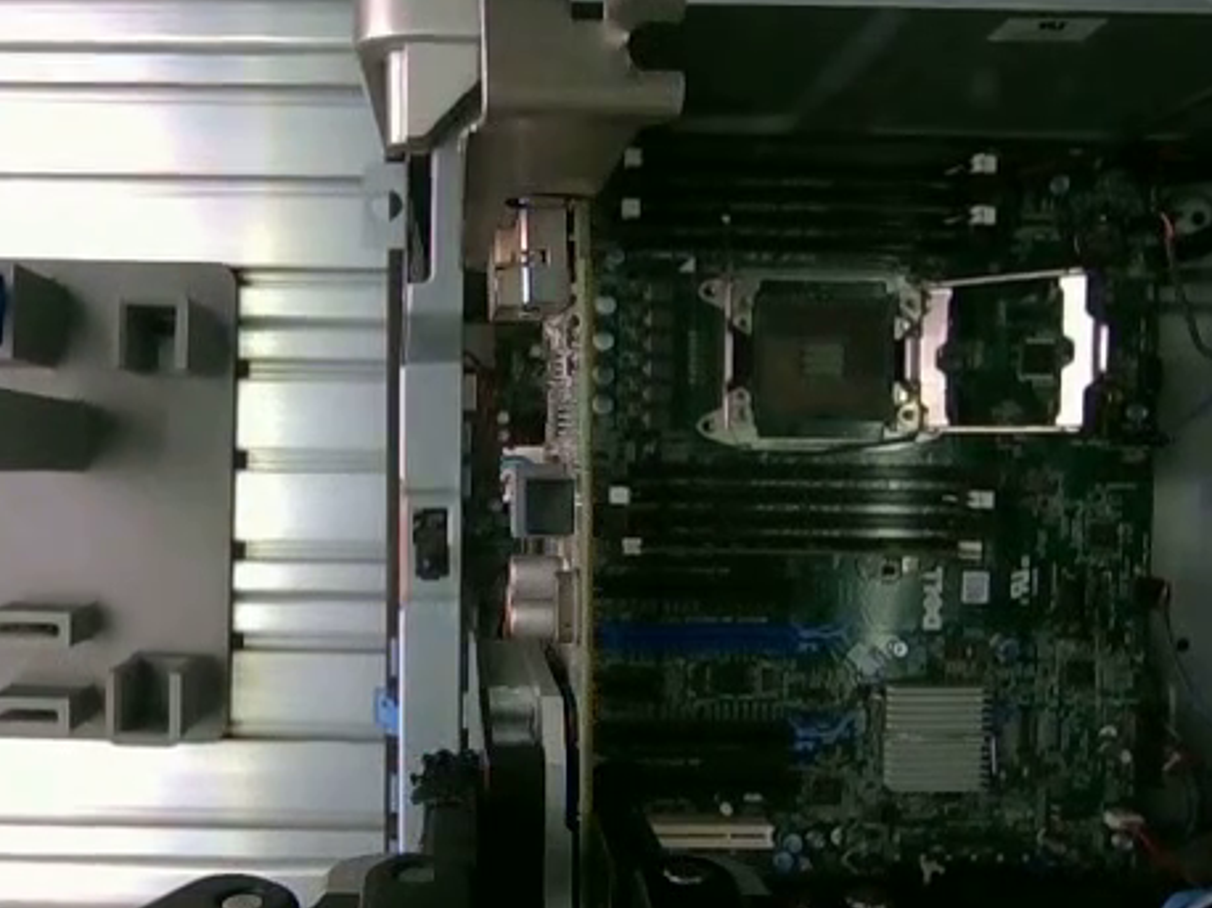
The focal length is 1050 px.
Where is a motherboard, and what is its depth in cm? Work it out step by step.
Location: (866, 369)
Opposite edges: (857, 871), (870, 151)
Apparent span = √((870 - 857)² + (871 - 151)²) = 720 px
True span ≈ 30.3 cm
Distance from the camera = focal length · true span / apparent span = 1050 · 30.3 / 720 = 44.2 cm
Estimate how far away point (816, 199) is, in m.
0.431
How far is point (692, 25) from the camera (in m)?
0.304
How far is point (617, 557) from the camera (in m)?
0.435
